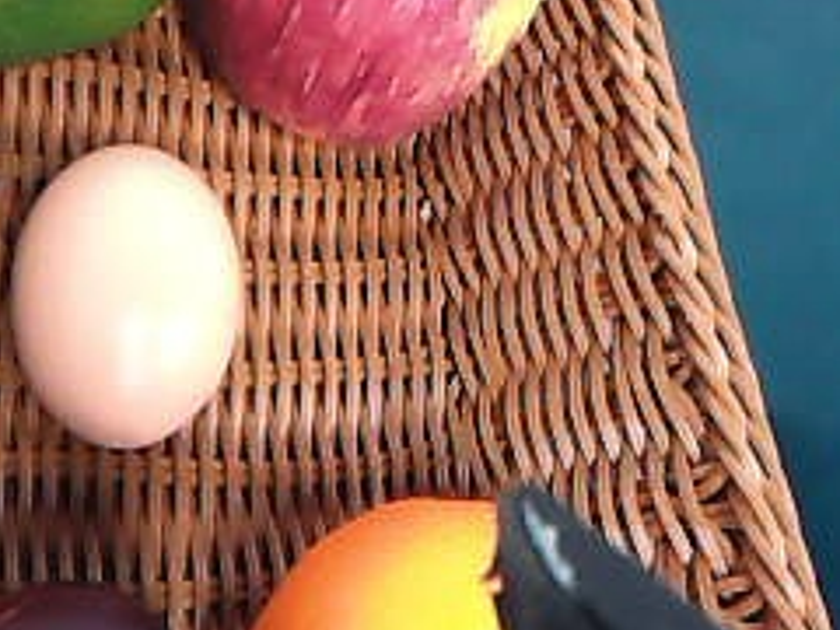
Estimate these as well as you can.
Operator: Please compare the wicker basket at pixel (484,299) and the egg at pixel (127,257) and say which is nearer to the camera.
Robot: The egg
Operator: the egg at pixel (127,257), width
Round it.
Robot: Approx. 0.04 m
